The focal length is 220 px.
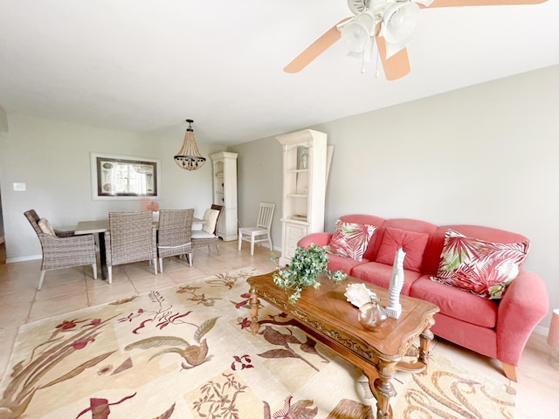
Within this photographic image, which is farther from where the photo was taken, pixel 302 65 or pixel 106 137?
pixel 106 137

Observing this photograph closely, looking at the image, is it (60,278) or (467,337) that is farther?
(60,278)

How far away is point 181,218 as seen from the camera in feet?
10.8

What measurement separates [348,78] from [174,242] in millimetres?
3102

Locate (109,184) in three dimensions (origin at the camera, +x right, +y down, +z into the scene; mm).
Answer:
(-3319, -486, 4379)

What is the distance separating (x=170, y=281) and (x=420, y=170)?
3.46 meters

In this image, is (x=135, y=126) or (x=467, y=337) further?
(x=135, y=126)

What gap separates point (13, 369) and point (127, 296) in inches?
41.4

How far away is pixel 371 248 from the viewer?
2.76m

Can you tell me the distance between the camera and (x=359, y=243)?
8.79 feet

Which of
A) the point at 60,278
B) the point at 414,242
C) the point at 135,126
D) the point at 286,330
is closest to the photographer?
the point at 286,330

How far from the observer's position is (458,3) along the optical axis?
1003 mm

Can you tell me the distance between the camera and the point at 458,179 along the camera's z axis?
2375mm

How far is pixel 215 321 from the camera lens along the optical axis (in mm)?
2131

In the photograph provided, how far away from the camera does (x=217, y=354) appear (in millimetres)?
1710

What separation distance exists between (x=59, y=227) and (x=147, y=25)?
4.18 m

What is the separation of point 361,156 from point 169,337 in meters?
3.07

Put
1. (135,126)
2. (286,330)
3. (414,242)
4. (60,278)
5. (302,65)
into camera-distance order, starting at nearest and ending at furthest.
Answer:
(302,65)
(286,330)
(414,242)
(60,278)
(135,126)

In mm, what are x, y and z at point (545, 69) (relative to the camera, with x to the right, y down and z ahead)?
(2269, -1196, 1912)

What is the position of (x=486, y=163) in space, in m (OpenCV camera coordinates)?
(2.04, -0.45, 2.21)

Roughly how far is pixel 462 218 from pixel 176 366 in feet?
9.68

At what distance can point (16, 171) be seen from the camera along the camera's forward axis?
361 centimetres

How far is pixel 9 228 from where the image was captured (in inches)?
142
